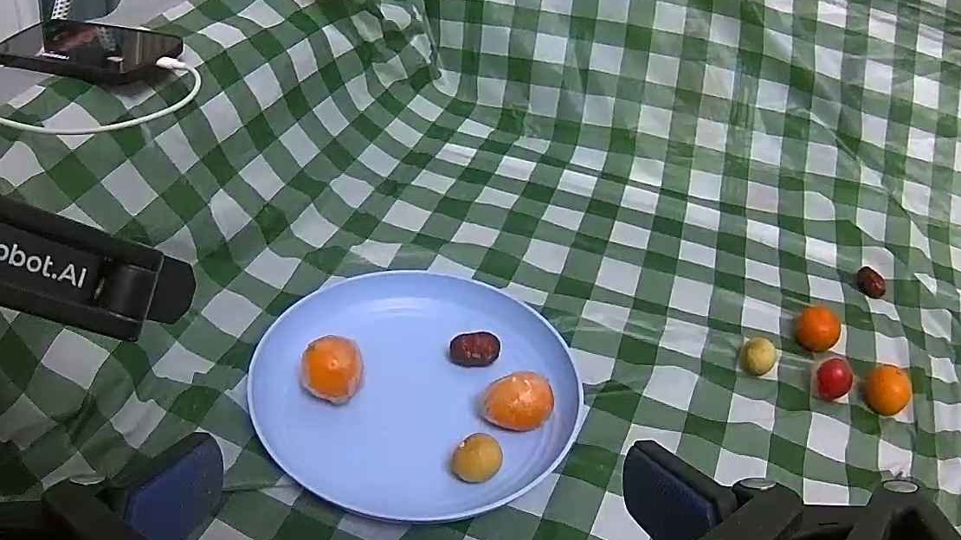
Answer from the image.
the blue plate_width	7.7 inches
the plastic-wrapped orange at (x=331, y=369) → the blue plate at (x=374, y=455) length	2.2 inches
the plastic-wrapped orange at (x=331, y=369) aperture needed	1.4 inches
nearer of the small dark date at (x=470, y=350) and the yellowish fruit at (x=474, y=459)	the yellowish fruit
